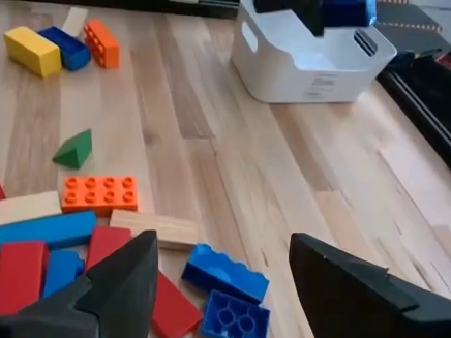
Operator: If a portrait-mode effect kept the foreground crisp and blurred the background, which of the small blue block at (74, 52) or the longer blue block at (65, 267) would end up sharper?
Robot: the longer blue block
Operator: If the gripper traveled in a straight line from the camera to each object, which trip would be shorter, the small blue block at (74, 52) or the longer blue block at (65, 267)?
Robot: the longer blue block
